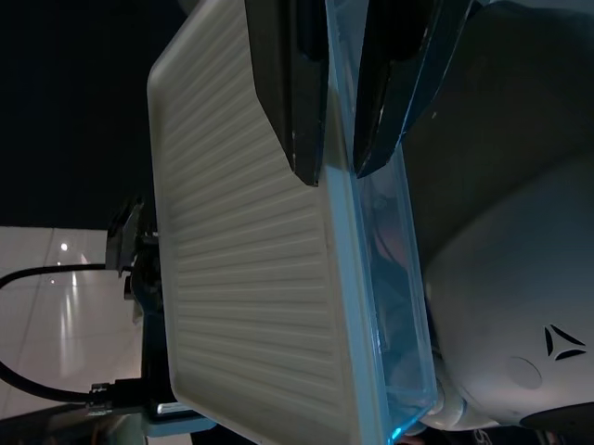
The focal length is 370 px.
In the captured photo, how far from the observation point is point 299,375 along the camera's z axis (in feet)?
0.434

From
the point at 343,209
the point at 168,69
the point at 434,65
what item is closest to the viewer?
the point at 434,65

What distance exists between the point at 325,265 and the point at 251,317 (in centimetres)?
5.5

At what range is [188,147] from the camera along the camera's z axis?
0.201m

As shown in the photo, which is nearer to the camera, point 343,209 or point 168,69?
point 343,209

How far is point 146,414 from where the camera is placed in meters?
0.237

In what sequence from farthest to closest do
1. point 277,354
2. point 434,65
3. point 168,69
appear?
point 168,69 → point 277,354 → point 434,65

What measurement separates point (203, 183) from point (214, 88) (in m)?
0.046

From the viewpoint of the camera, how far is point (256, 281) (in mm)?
151

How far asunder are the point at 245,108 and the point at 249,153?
0.019 metres

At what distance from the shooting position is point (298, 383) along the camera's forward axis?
0.133 m

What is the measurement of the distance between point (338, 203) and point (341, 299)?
2.8cm

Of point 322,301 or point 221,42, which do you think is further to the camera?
point 221,42

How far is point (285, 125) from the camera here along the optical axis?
7.8 cm

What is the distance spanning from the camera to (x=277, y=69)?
0.222ft

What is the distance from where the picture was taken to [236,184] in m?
0.161

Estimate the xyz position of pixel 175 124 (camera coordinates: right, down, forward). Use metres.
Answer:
(-0.070, -0.060, 0.213)

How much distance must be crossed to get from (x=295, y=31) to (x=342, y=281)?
0.218 ft

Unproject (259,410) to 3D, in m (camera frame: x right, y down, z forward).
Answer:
(-0.016, 0.076, 0.152)

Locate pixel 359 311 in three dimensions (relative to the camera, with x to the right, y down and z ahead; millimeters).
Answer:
(18, 25, 107)

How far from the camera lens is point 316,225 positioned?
11.9 cm

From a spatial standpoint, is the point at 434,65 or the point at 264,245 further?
the point at 264,245

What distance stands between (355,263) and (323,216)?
0.056 ft
